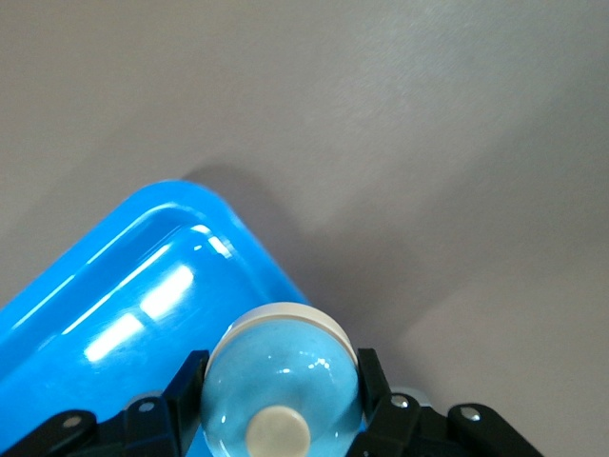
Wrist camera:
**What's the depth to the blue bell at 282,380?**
11.7 cm

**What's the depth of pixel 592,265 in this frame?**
20.4 cm

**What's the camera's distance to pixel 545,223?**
20.3 cm

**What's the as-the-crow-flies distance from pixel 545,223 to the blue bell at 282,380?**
17.3 cm

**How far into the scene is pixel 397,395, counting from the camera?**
11.4 cm

